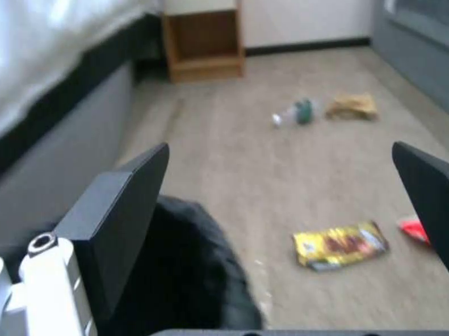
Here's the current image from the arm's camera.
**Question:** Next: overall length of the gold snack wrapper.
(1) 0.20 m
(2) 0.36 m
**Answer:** 1

